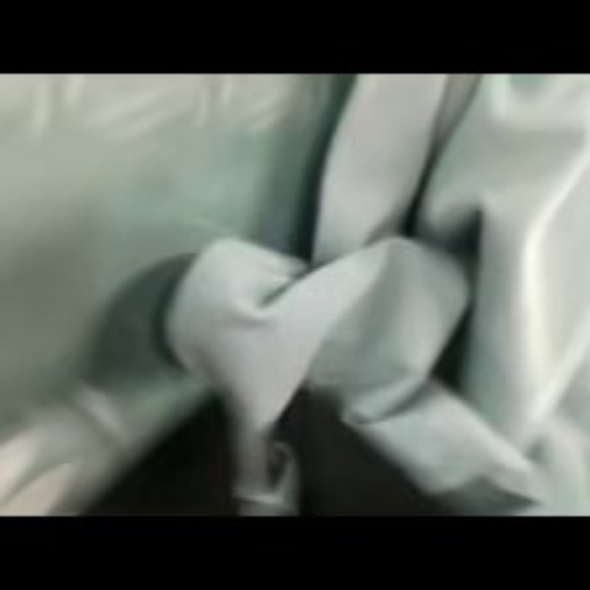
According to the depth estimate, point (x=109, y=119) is 11.3 cm from the camera.
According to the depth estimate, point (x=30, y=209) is 10.9 cm from the camera.
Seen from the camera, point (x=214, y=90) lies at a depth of 12.9 cm.
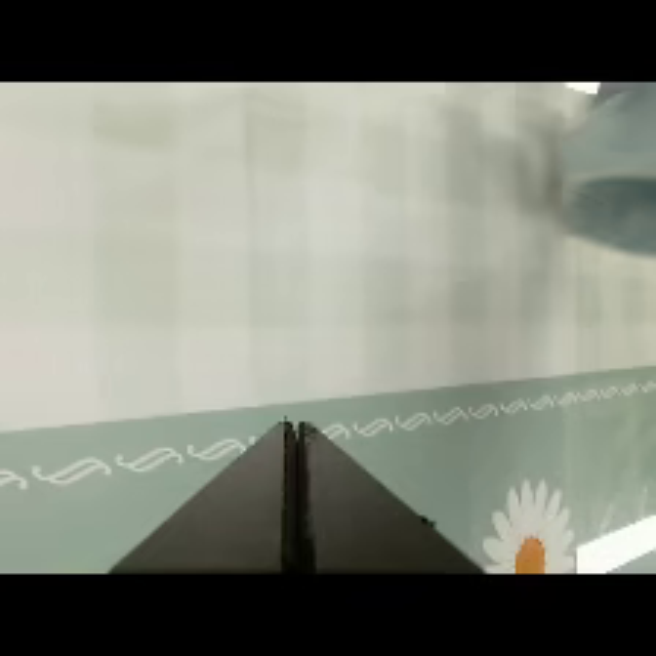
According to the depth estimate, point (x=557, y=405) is 51.5 cm from the camera.
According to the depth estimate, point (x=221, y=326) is 32.7 cm from the camera.
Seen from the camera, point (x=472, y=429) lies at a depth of 44.9 cm.
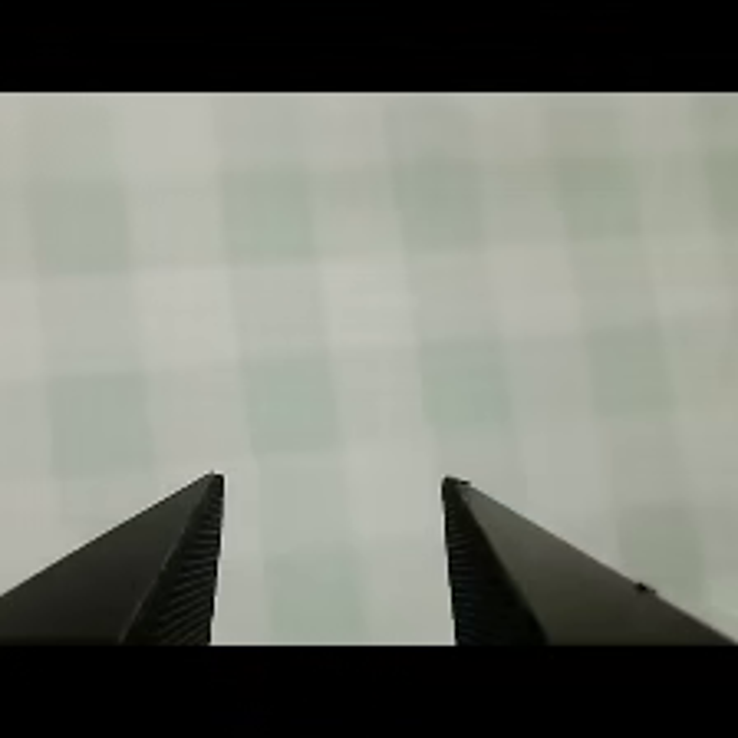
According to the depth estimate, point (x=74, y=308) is 32.2 cm from the camera.
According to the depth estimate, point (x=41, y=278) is 32.2 cm from the camera.
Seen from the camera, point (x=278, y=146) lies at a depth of 34.6 cm.
